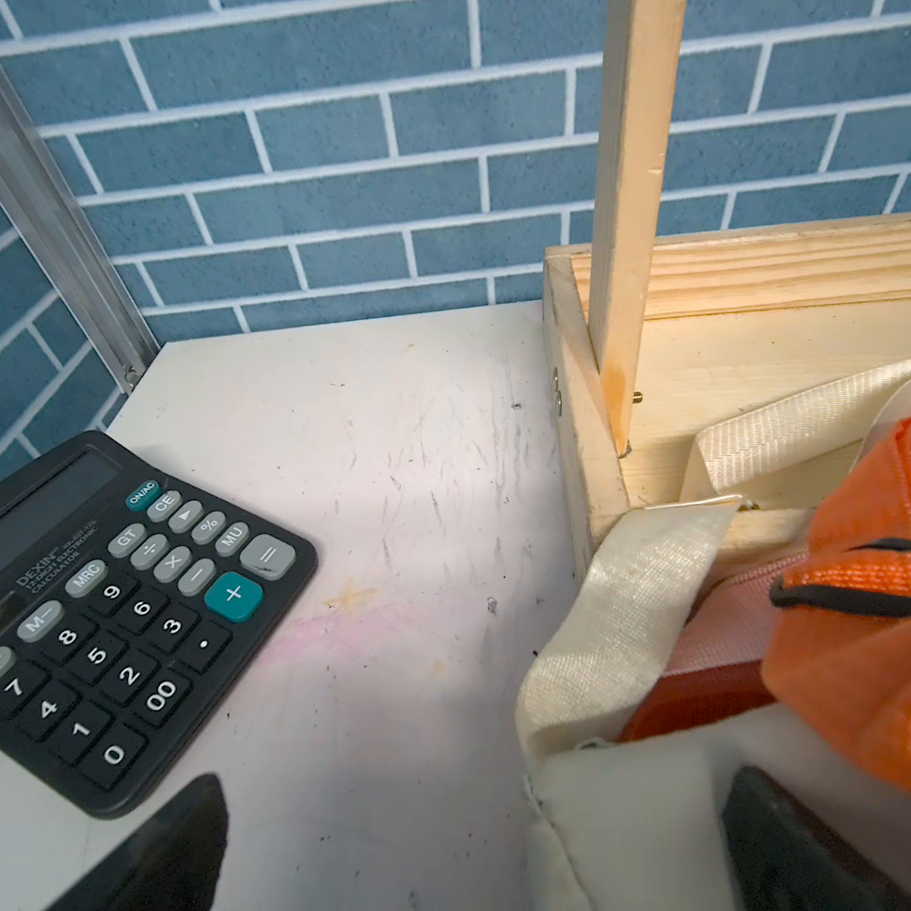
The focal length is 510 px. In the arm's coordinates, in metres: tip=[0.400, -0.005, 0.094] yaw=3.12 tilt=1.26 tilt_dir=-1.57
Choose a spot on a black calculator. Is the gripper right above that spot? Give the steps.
Black calculator: at (79, 615)
Spot straight below the gripper: (496, 877)
Error right in the picture ≈ -0.166 m
Error up in the picture ≈ 0.082 m
Picture right, in the arm's axes = (cos(yaw), sin(yaw)) = (cos(3.12), sin(3.12)) = (-1.000, 0.022)
Picture up, in the arm's axes = (-sin(yaw), cos(yaw)) = (-0.022, -1.000)
Move = error right × picture right + error up × picture up = -0.166 × (-1.000, 0.022) + 0.082 × (-0.022, -1.000) = (0.164, -0.086) m
Goal = tip + move = (0.400, -0.005) + (0.164, -0.086) = (0.564, -0.091) m
Distance to move = √(0.164² + (-0.086)²) = 0.185 m
Lined up (within 0.02 m)? 0.185 ≥ 0.02, so no
